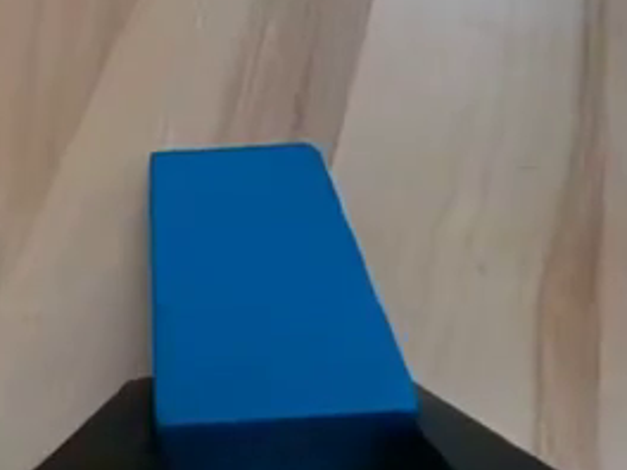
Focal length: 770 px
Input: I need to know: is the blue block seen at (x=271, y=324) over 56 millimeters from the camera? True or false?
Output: true
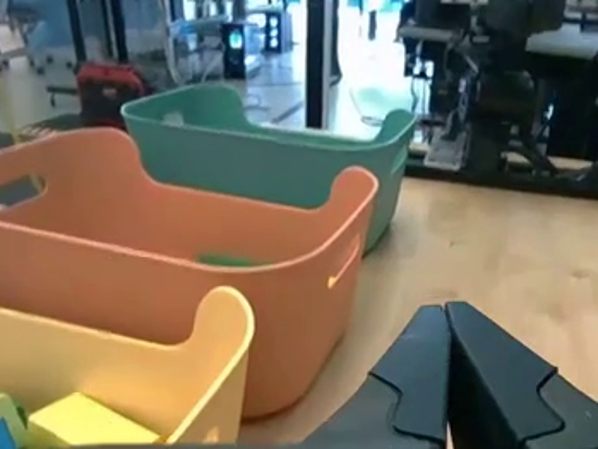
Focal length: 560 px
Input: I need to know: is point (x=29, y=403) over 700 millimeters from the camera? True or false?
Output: false
